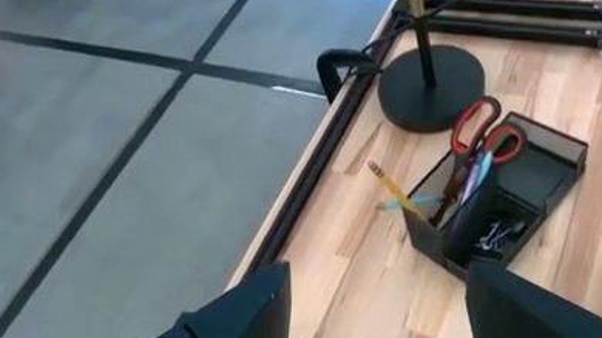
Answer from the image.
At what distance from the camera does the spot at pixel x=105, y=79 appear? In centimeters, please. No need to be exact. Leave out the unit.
254

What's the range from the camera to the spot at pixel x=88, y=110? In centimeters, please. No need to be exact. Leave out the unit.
243

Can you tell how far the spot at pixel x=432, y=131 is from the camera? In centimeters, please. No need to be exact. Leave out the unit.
69

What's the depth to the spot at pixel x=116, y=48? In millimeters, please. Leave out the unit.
2673

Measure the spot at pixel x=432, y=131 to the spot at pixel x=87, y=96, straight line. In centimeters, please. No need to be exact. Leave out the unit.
219

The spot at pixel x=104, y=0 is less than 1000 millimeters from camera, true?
Nope

